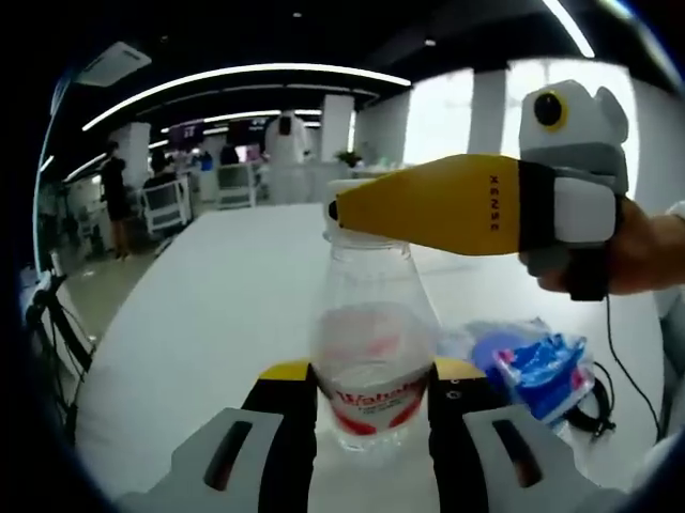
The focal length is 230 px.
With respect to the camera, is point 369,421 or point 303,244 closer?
point 369,421

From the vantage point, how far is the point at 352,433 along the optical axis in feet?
0.317

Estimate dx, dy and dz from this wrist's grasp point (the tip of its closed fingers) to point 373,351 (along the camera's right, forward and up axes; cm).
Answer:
(0.6, -4.0, 1.6)

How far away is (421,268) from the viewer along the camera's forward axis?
44.3 cm

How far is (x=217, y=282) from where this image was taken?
336 millimetres

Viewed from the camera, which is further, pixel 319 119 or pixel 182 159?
pixel 319 119

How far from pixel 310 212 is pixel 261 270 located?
416 millimetres

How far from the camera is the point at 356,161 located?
312.1 cm

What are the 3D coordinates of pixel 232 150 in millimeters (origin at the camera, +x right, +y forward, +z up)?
(-1537, 2086, 1319)

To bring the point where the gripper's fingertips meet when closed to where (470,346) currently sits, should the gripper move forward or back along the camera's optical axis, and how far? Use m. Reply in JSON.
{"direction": "forward", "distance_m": 0.113}

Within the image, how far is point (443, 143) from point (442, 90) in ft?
3.280

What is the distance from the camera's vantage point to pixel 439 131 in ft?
10.156

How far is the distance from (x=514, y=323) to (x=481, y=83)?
3.388 metres

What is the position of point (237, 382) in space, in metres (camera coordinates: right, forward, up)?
(-0.131, 0.183, -0.122)

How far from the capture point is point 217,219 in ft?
2.123

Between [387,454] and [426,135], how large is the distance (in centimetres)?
417.1

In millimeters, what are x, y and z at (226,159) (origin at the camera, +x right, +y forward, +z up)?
(-1576, 2046, 1180)

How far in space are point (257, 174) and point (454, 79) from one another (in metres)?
3.198

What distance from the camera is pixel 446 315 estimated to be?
1.031 feet

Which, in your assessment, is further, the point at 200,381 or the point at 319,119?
the point at 319,119

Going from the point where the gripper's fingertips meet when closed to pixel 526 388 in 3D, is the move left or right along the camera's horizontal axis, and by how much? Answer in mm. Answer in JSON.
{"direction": "right", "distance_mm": 154}

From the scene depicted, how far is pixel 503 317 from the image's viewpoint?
1.017 feet

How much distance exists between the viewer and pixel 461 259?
1.646 ft

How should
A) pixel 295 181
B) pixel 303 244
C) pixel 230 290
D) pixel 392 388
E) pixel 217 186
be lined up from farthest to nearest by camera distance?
pixel 217 186 > pixel 295 181 > pixel 303 244 > pixel 230 290 > pixel 392 388

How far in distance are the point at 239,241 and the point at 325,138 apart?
5162mm

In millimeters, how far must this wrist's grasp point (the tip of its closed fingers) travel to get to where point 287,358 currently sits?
141

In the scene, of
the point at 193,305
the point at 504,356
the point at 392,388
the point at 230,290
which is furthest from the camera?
the point at 230,290
